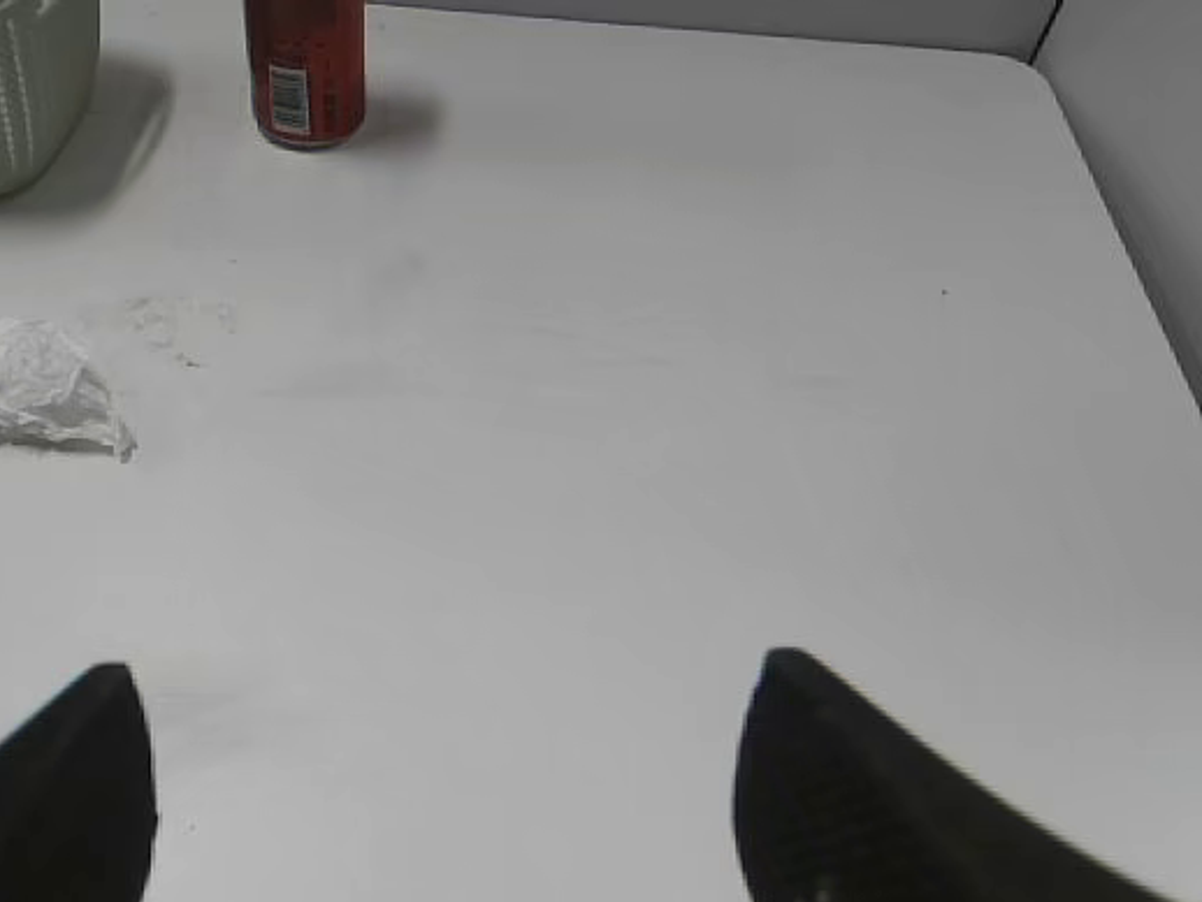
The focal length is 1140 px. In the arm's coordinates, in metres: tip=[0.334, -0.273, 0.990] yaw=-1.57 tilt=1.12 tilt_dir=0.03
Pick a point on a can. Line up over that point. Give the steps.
Can: pixel (307, 45)
Spot straight below the gripper: below the image
Gap right in the image: about -0.065 m
Gap up in the image: about 0.417 m
Image right, in the arm's axes = (cos(yaw), sin(yaw)) = (cos(-1.57), sin(-1.57)) = (0.001, -1.000)
Image up, in the arm's axes = (-sin(yaw), cos(yaw)) = (1.000, 0.001)
Move = gap right * image right + gap up * image up = -0.065 * (0.001, -1.000) + 0.417 * (1.000, 0.001) = (0.417, 0.065) m
New position = tip + move = (0.334, -0.273) + (0.417, 0.065) = (0.751, -0.208) m
Length of the move = sqrt(0.417^2 + 0.065^2) = 0.422 m
Lined up to begin with (within 0.02 m)? 0.422 >= 0.02, so no
